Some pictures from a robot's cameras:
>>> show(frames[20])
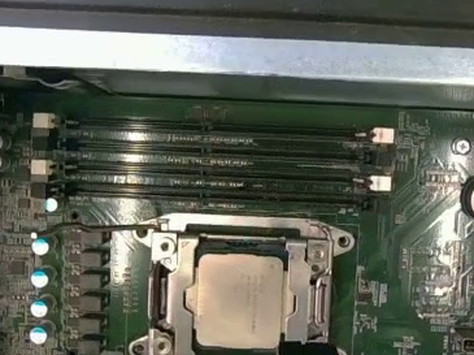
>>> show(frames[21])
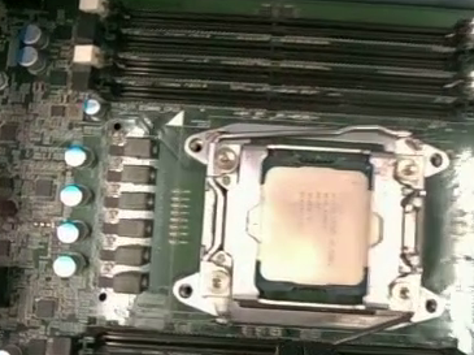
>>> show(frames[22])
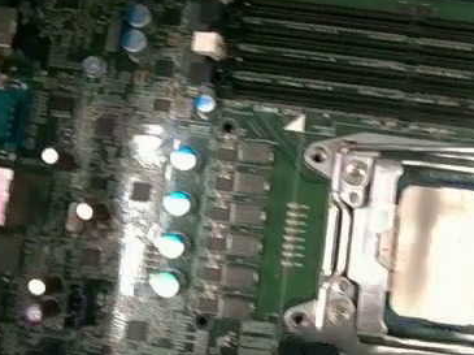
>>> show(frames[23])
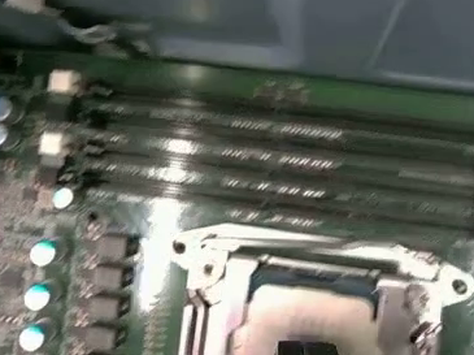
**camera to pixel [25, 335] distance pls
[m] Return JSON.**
{"result_m": 0.180}

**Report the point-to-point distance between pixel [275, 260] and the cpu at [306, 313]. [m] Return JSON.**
{"result_m": 0.020}

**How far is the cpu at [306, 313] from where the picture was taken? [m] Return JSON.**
{"result_m": 0.166}

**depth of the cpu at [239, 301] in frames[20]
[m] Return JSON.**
{"result_m": 0.238}

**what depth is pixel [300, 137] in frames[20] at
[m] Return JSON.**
{"result_m": 0.238}

